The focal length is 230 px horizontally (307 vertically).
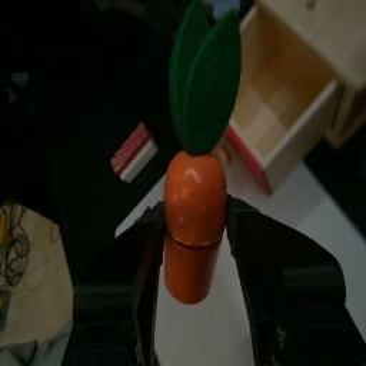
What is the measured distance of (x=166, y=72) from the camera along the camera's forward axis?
1.393 ft
